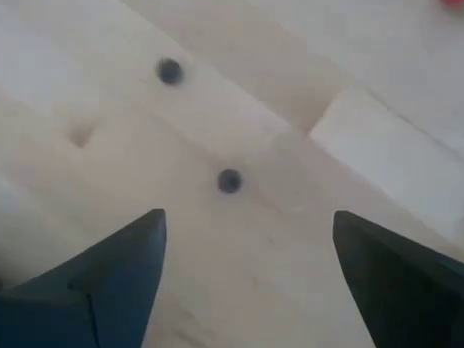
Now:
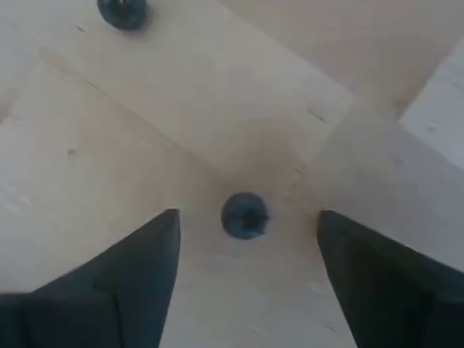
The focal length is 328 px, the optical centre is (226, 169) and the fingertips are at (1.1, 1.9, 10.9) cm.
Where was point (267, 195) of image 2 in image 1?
[241, 170]
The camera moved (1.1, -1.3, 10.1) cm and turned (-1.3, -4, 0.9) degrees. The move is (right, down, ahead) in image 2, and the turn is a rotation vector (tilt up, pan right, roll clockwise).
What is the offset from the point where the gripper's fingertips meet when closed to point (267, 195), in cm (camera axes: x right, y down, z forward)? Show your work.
Same point in image 1: (241, 170)
Lens distortion: small
Without the rotation = (241, 170) rotated by (1.3, 4, -0.9) degrees = (264, 162)
Shift in y = 162 - 195 = -33 px
Pixels from centre = 162 - 169 = -7 px
Depth = (focal length * move down - pixels from centre * move ahead) / shift = (328 * (-1.3) - (-7) * 10.1) / (-33) = (-426.4 - (-70.7)) / (-33) = -355.7 / (-33) = 10.8 cm
Right of the camera = (x - centre x) * depth / focal length = (267 - 226) * 10.8 / 328 = 1.4 cm
Down from the camera = (y - centre y) * depth / focal length = (195 - 169) * 10.8 / 328 = 0.9 cm
Offset = (right, down, depth) - fingertips = (1.4, 0.9, 10.8) - (1.1, 1.9, 10.9) = (0.3, -1.0, -0.1) cm
Between the fingers? yes
